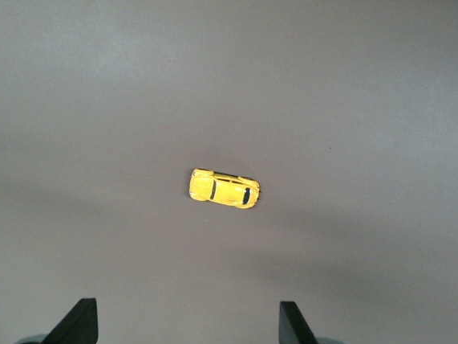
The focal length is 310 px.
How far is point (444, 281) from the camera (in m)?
0.496
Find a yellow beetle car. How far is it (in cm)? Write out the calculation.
Position in the image: (226, 189)
Opposite edges: (190, 182), (258, 195)
Apparent size = √((258 - 190)² + (195 - 182)²) = 69 px
True size ≈ 10.4 cm
Depth = focal length × true size / apparent size = 310 × 10.4 / 69 = 46.7 cm
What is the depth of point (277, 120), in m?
0.460
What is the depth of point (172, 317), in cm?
54.9
